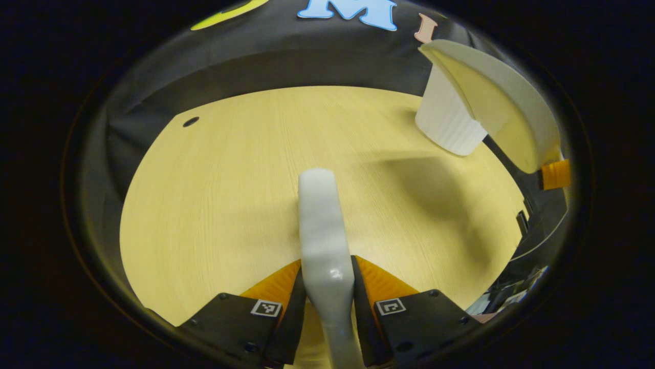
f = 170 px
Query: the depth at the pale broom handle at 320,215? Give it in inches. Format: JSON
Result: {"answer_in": 4.8}
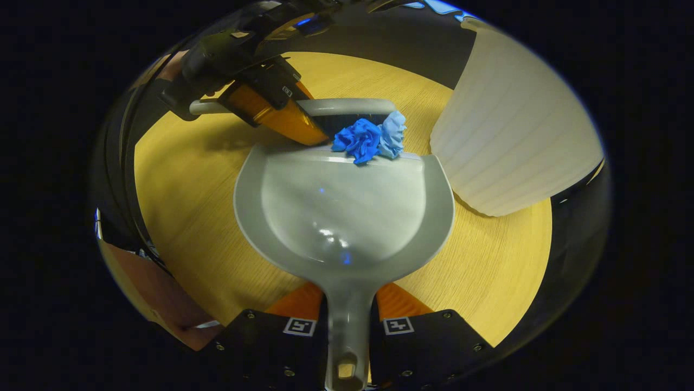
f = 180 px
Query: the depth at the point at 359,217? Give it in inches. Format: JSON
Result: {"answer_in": 6.7}
